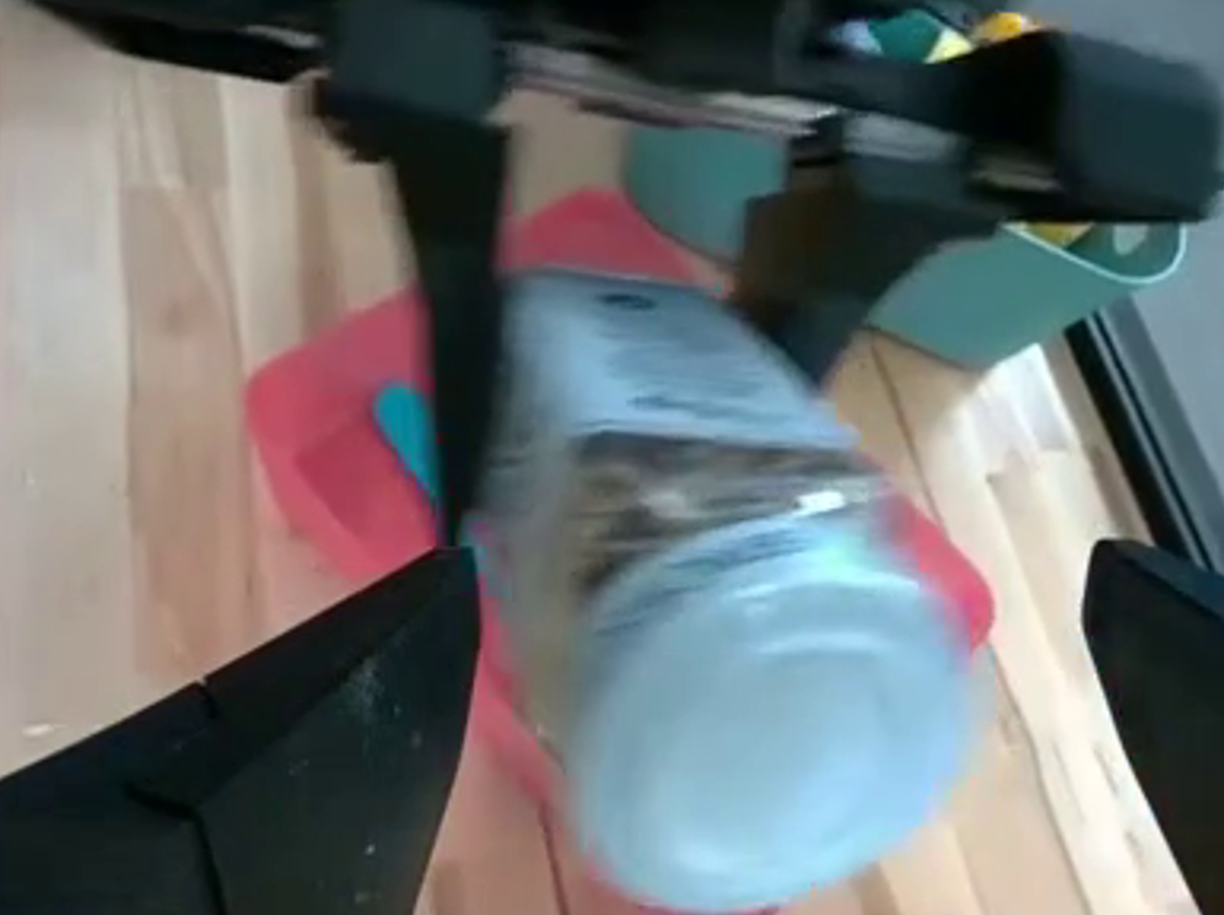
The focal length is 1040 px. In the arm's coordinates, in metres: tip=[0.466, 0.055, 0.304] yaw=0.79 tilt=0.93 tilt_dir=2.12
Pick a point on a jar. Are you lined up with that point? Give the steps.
Jar: at (716, 691)
Going straight down, the gripper lands at: (820, 608)
Gap right in the picture ≈ -0.010 m
Gap up in the picture ≈ -0.008 m
Picture right, in the arm's axes = (cos(yaw), sin(yaw)) = (cos(0.79), sin(0.79)) = (0.704, 0.710)
Picture up, in the arm's axes = (-sin(yaw), cos(yaw)) = (-0.710, 0.704)
Move = gap right × picture right + gap up × picture up = -0.010 × (0.704, 0.710) + (-0.008) × (-0.710, 0.704) = (-0.001, -0.013) m
Target = tip + move = (0.466, 0.055) + (-0.001, -0.013) = (0.465, 0.042) m
Distance to move = √((-0.001)² + (-0.013)²) = 0.013 m
Lined up (within 0.02 m)? 0.013 < 0.02, so yes
